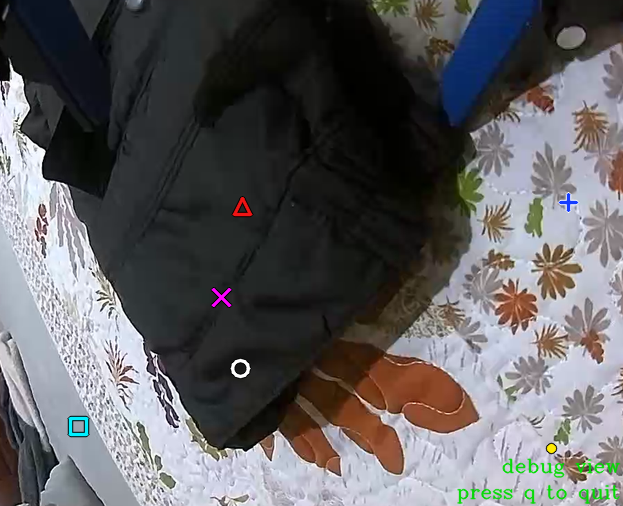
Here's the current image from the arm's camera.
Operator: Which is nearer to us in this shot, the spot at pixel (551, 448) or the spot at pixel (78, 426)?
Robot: the spot at pixel (551, 448)
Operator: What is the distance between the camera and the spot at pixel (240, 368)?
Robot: 5.5 in
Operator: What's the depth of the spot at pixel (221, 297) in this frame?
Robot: 5.3 in
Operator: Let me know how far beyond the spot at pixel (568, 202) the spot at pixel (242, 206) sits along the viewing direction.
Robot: 1.2 in
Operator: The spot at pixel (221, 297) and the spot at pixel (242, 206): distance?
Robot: 1.3 in
